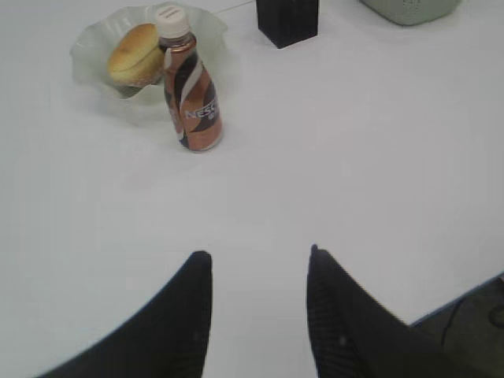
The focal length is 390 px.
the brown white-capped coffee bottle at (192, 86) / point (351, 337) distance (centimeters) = 36
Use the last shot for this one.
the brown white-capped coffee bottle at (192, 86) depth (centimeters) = 41
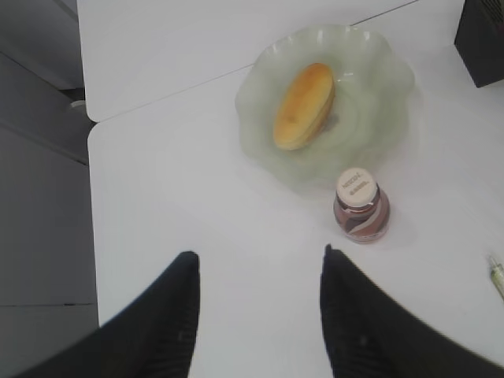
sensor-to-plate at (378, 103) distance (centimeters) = 50
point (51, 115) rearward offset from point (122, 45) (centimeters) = 62
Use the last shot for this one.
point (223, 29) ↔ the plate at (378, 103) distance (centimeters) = 28
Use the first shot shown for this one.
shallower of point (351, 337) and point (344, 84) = point (351, 337)
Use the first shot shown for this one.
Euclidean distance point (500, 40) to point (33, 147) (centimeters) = 67
